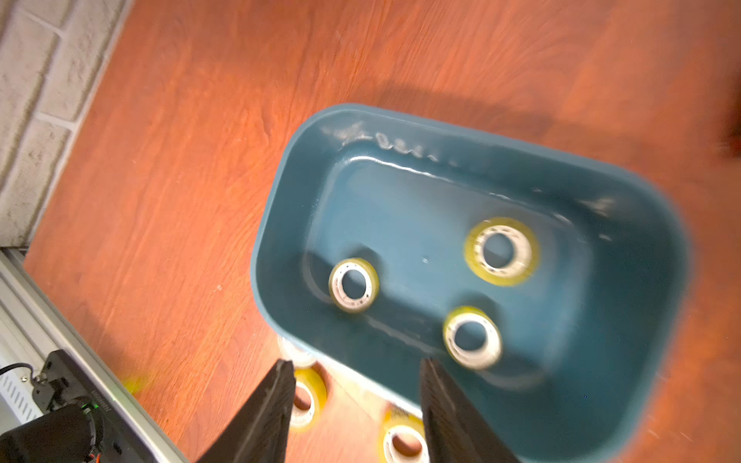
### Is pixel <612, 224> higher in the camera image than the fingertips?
Yes.

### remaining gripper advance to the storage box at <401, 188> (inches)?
6.3 in.

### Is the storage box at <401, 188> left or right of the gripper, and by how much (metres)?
0.034 m right.

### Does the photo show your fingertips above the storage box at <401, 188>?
No.

